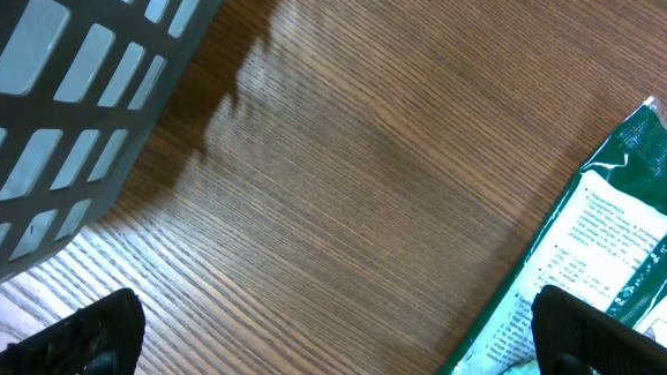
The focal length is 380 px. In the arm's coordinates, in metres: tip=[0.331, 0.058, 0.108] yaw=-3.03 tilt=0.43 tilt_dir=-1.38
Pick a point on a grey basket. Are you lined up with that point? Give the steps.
Grey basket: pixel (85, 34)
Where the gripper would land: (345, 230)
Gap right in the picture: about -0.086 m
Gap up in the picture: about 0.080 m
Picture right, in the arm's axes = (cos(yaw), sin(yaw)) = (cos(-3.03), sin(-3.03)) = (-0.994, -0.111)
Picture up, in the arm's axes = (-sin(yaw), cos(yaw)) = (0.111, -0.994)
Move = gap right * picture right + gap up * picture up = -0.086 * (-0.994, -0.111) + 0.080 * (0.111, -0.994) = (0.094, -0.070) m
Goal = tip + move = (0.331, 0.058) + (0.094, -0.070) = (0.425, -0.012) m
Distance to move = sqrt(0.094^2 + (-0.070)^2) = 0.117 m
Lined up (within 0.02 m)? 0.117 >= 0.02, so no
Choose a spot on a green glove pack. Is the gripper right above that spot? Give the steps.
Green glove pack: pixel (616, 249)
Where the gripper would land: (345, 230)
Gap right in the picture: about 0.143 m
Gap up in the picture: about -0.006 m
Picture right, in the arm's axes = (cos(yaw), sin(yaw)) = (cos(-3.03), sin(-3.03)) = (-0.994, -0.111)
Picture up, in the arm's axes = (-sin(yaw), cos(yaw)) = (0.111, -0.994)
Move = gap right * picture right + gap up * picture up = 0.143 * (-0.994, -0.111) + (-0.006) * (0.111, -0.994) = (-0.143, -0.010) m
Goal = tip + move = (0.331, 0.058) + (-0.143, -0.010) = (0.188, 0.048) m
Distance to move = sqrt((-0.143)^2 + (-0.010)^2) = 0.143 m
Lined up (within 0.02 m)? 0.143 >= 0.02, so no
